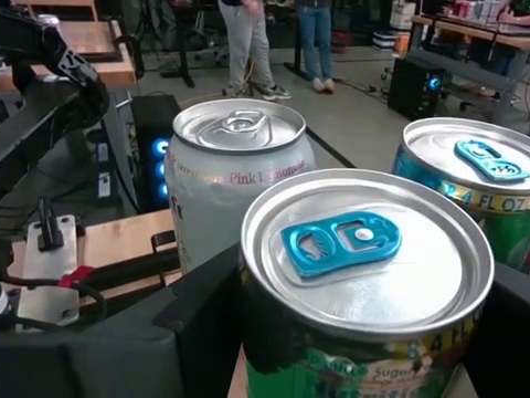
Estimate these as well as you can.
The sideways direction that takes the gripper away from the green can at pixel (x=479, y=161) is left.
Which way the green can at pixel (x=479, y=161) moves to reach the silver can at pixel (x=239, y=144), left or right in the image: left.
